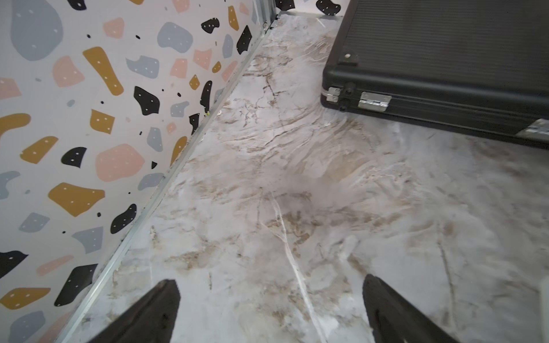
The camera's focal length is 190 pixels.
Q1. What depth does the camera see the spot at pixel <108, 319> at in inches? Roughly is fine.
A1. 9

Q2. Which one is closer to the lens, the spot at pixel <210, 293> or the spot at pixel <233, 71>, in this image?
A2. spot at pixel <210, 293>

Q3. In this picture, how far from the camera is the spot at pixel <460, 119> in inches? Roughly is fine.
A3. 9

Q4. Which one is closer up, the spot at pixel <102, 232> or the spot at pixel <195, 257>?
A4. spot at pixel <195, 257>

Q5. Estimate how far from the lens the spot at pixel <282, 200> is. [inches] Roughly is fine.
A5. 10

